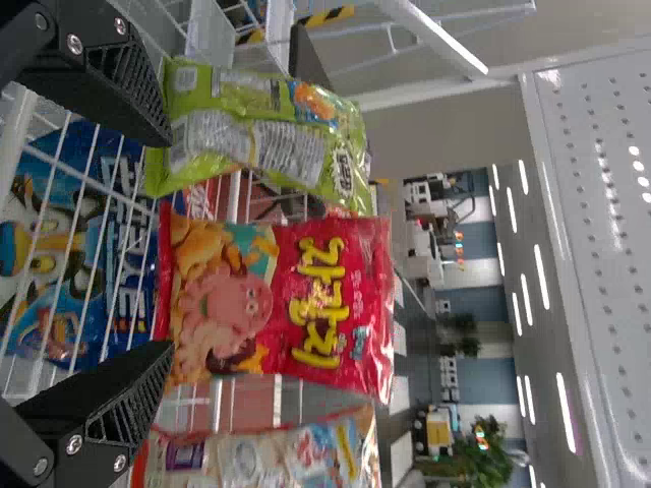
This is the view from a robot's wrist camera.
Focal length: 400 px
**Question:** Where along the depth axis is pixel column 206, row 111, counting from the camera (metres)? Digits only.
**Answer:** 0.348

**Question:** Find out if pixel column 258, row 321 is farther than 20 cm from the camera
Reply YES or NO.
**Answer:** YES

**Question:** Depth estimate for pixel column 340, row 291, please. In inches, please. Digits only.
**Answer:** 13.8

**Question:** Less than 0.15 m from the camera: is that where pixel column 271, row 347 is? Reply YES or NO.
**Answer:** NO

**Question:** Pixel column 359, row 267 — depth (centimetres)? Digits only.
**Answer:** 37.1

